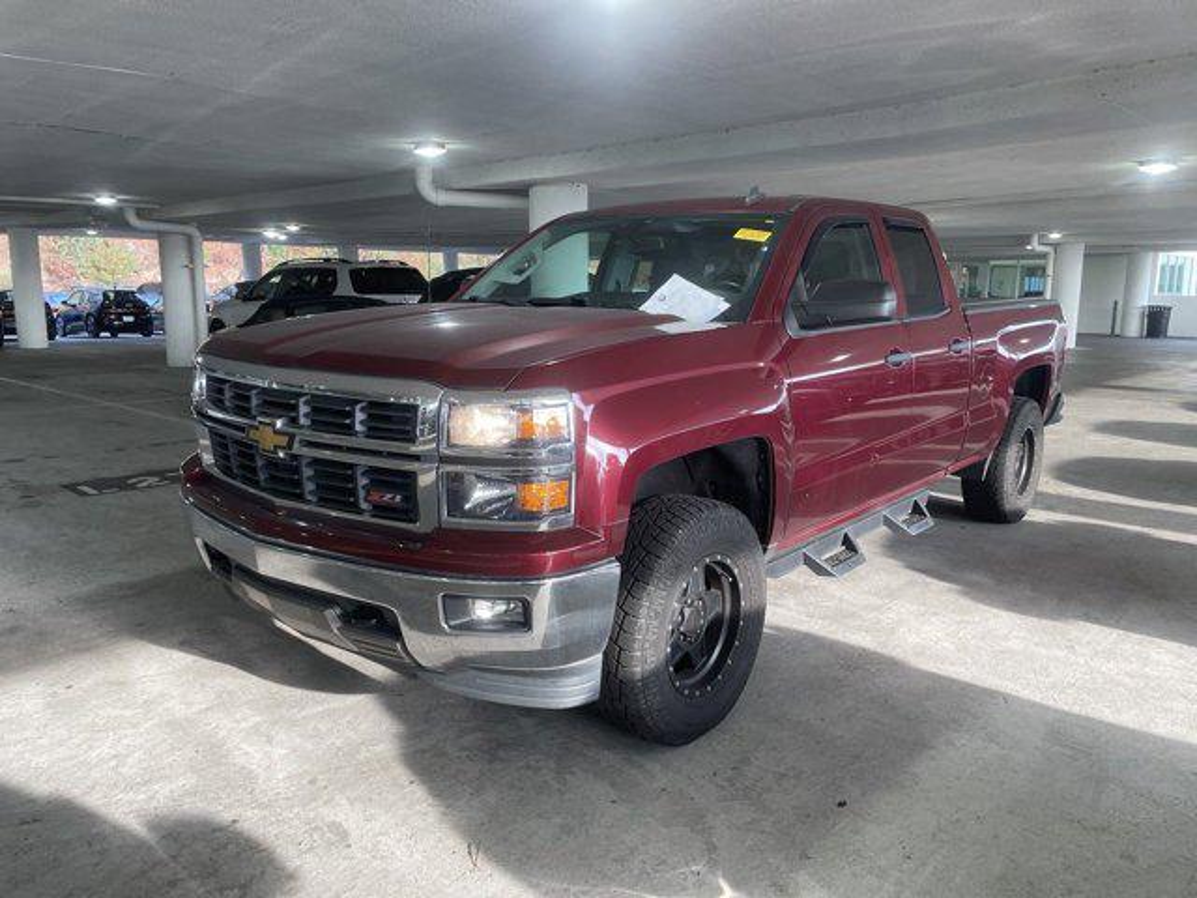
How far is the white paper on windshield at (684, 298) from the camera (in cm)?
347.5
